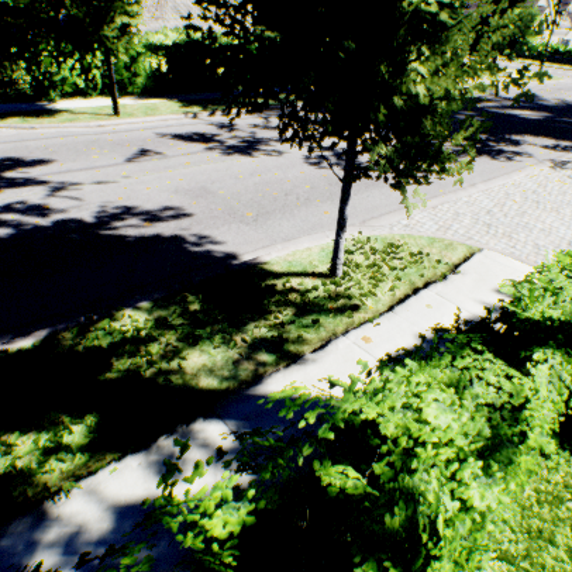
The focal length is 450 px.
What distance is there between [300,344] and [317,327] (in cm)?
36

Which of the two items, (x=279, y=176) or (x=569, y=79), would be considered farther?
(x=569, y=79)

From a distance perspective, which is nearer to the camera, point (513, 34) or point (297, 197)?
point (513, 34)

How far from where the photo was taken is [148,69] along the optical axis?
16.1 meters

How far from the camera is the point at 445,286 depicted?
249 inches

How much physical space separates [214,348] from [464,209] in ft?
20.7

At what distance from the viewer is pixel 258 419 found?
4336 millimetres

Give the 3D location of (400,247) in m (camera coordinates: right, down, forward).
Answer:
(1.93, -0.66, 7.31)

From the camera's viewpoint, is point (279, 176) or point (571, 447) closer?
point (571, 447)

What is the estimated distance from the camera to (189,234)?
7663 millimetres

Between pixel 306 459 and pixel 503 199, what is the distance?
806 cm

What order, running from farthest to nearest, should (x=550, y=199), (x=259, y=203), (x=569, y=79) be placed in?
(x=569, y=79), (x=550, y=199), (x=259, y=203)

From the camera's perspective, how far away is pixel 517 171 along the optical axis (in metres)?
11.4

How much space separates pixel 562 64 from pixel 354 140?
50.6 m

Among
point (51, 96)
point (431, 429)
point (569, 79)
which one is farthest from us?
point (569, 79)

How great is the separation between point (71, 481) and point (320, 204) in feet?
21.1

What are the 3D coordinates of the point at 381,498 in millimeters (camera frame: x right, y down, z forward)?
(477, 1031, 2246)

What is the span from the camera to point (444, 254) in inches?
282

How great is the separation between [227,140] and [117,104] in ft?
12.2

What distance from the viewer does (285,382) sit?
15.5 feet

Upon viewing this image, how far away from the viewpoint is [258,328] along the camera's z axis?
5437mm

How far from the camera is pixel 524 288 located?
4242mm

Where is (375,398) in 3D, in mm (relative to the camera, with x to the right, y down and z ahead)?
(561, 679, 2775)
